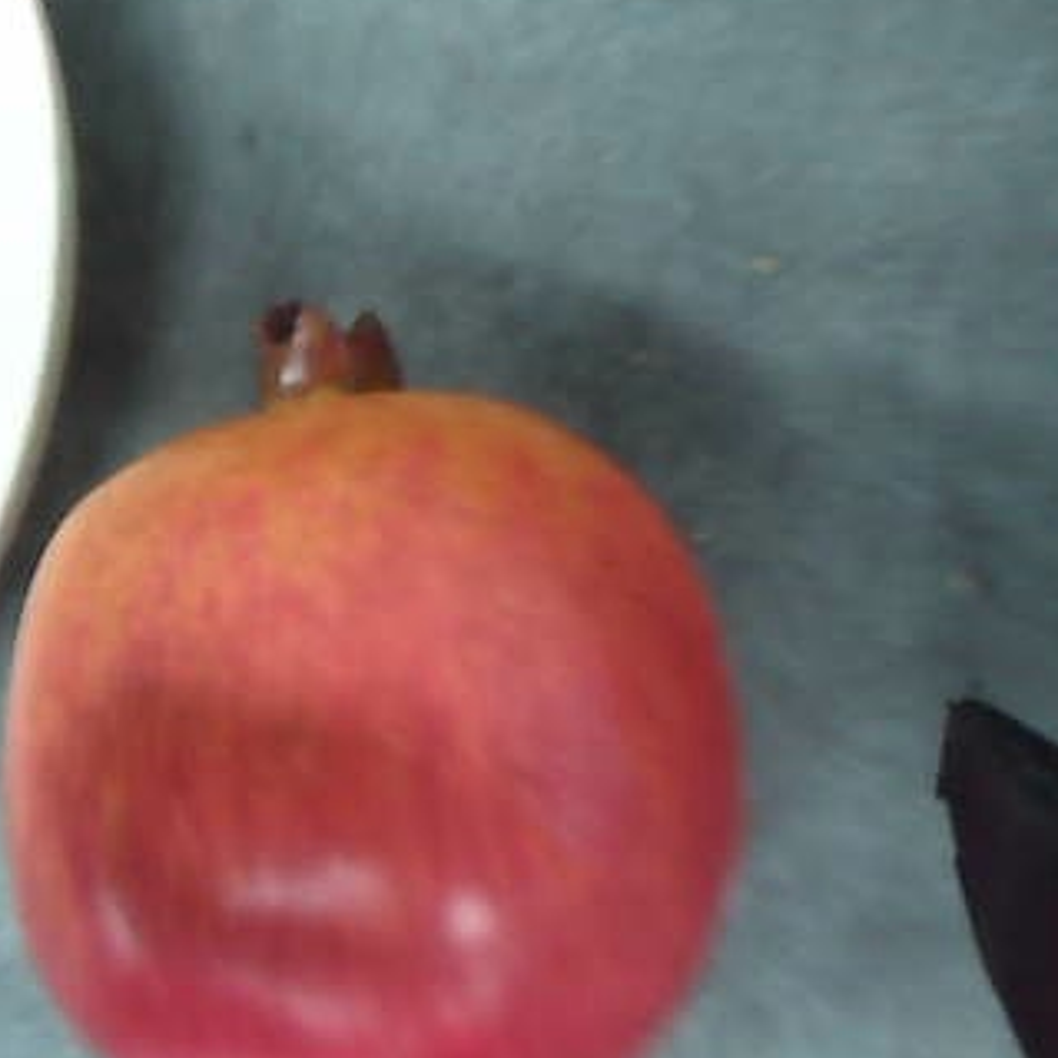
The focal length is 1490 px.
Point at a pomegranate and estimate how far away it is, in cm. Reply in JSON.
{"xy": [376, 751], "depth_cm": 12.6}
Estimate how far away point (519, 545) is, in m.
0.14
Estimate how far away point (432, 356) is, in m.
0.20
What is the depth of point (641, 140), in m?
0.20
